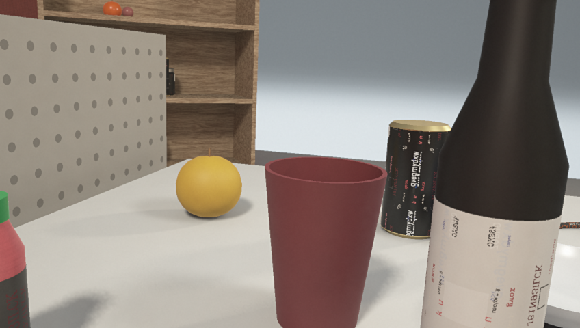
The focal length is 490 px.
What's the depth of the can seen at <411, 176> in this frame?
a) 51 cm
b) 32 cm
a

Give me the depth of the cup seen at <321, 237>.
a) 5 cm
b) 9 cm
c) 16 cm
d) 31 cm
d

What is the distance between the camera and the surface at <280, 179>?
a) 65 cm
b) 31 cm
b

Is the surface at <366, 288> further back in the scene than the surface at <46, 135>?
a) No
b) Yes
a

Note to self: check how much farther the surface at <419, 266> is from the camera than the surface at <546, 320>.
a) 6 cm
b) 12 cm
b

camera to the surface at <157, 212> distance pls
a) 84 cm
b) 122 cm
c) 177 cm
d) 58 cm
d

